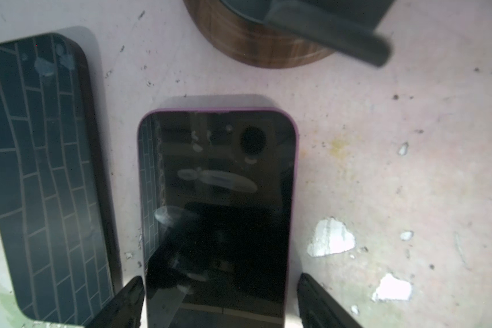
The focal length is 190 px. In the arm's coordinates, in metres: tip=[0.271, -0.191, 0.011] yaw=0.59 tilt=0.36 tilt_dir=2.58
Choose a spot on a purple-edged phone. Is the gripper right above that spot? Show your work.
Purple-edged phone: pixel (219, 192)
Spot straight below the gripper: (217, 284)
Error right in the image ≈ 0.001 m
Error up in the image ≈ 0.043 m
Image right, in the arm's axes = (cos(yaw), sin(yaw)) = (cos(0.59), sin(0.59)) = (0.831, 0.556)
Image up, in the arm's axes = (-sin(yaw), cos(yaw)) = (-0.556, 0.831)
Move = error right × image right + error up × image up = 0.001 × (0.831, 0.556) + 0.043 × (-0.556, 0.831) = (-0.023, 0.036) m
New position = tip + move = (0.271, -0.191) + (-0.023, 0.036) = (0.248, -0.155) m
Length of the move = √((-0.023)² + 0.036²) = 0.043 m
Lined up (within 0.02 m)? 0.043 ≥ 0.02, so no
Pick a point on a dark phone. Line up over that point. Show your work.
Dark phone: pixel (34, 174)
Spot straight below the gripper: (217, 284)
Error right in the image ≈ -0.100 m
Error up in the image ≈ 0.048 m
Image right, in the arm's axes = (cos(yaw), sin(yaw)) = (cos(0.59), sin(0.59)) = (0.831, 0.556)
Image up, in the arm's axes = (-sin(yaw), cos(yaw)) = (-0.556, 0.831)
Move = error right × image right + error up × image up = -0.100 × (0.831, 0.556) + 0.048 × (-0.556, 0.831) = (-0.110, -0.016) m
New position = tip + move = (0.271, -0.191) + (-0.110, -0.016) = (0.161, -0.207) m
Length of the move = √((-0.110)² + (-0.016)²) = 0.111 m
Lined up before the move (within 0.02 m)? 0.111 ≥ 0.02, so no
